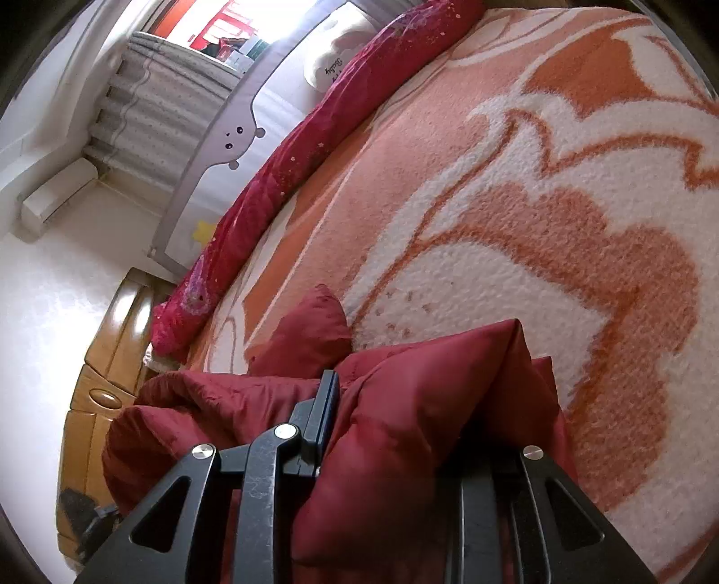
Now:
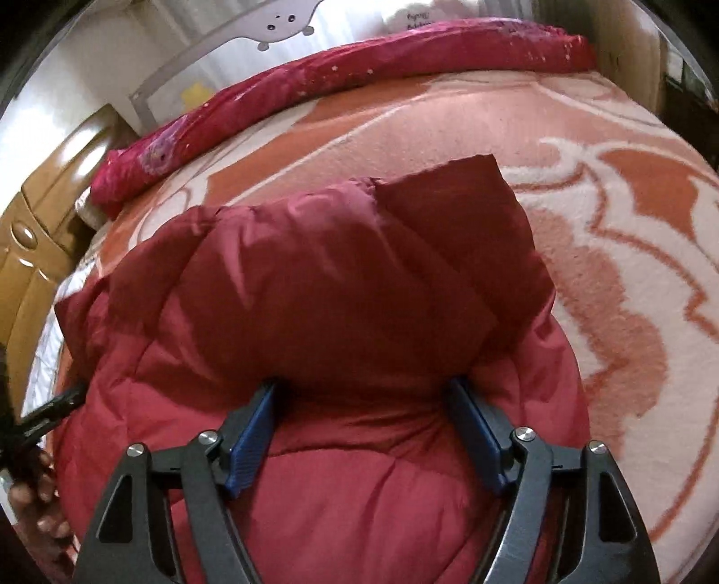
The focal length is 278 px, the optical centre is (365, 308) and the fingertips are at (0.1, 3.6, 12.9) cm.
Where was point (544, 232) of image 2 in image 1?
[496, 211]
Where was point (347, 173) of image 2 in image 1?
[331, 256]
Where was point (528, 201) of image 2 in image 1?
[474, 191]
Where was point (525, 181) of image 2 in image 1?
[465, 171]
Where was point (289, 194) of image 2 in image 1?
[298, 296]
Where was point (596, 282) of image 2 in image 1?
[567, 226]
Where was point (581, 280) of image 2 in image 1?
[550, 236]
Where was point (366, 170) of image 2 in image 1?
[343, 245]
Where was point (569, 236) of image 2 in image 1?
[522, 197]
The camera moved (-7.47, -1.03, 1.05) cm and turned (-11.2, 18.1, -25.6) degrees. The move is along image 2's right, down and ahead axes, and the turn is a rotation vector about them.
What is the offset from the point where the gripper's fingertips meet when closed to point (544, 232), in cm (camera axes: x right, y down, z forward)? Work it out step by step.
In image 1: (496, 211)
Lens distortion: too large to triangulate
Depth ≈ 18.3 cm
Right of the camera ≈ 14.4 cm
Down from the camera ≈ -6.1 cm
Offset = (right, down, depth) - fingertips = (14.4, -6.1, 18.3) - (0.1, 3.6, 12.9) = (14.3, -9.7, 5.4) cm
Between the fingers? no
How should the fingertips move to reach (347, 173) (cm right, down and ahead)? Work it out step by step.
In image 1: (331, 256)
Lens distortion: small
Without the rotation = (331, 256) rotated by (11.2, -18.1, 25.6) degrees = (277, 159)
Disparity in x = 277 - 347 = -70 px
Pixels from centre = 277 - 365 = -88 px
Depth = (focal length * move right - pixels from centre * move ahead) / disparity = (278 * (-7.47) - (-88) * 1.05) / (-70) = (-2076.66 - (-92.4)) / (-70) = -1984.26 / (-70) = 28.3 cm
Right of the camera ≈ -2.0 cm
Down from the camera ≈ -15.0 cm
Offset = (right, down, depth) - fingertips = (-2.0, -15.0, 28.3) - (0.1, 3.6, 12.9) = (-2.1, -18.6, 15.4) cm
Between the fingers? no
